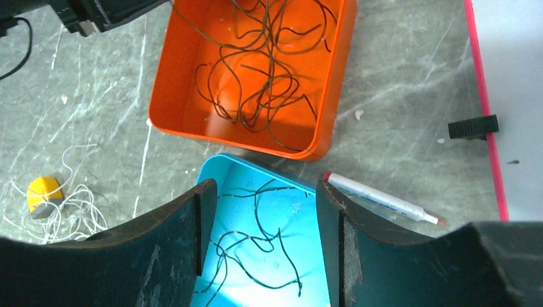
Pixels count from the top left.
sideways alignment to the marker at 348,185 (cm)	right 7.3
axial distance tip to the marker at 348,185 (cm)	6.4
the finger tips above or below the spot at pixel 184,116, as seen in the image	below
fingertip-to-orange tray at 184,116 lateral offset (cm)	left 10.8
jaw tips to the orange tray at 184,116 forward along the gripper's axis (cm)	17.0
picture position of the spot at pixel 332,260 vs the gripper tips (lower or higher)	lower
